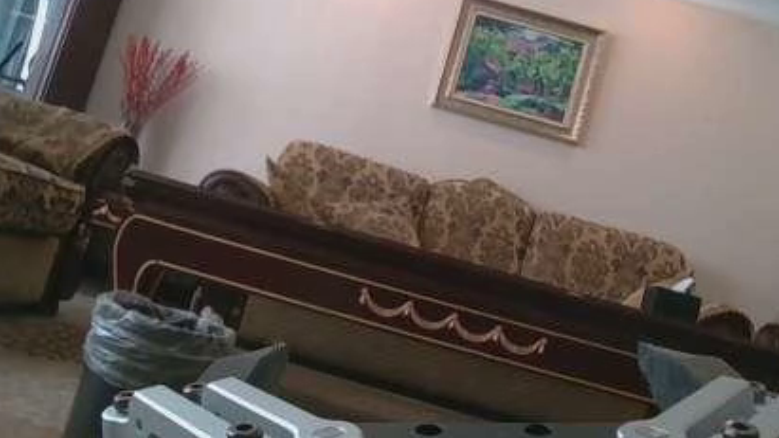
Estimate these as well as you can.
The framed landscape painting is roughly 0.76 m across.
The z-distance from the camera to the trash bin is 1.14 m.
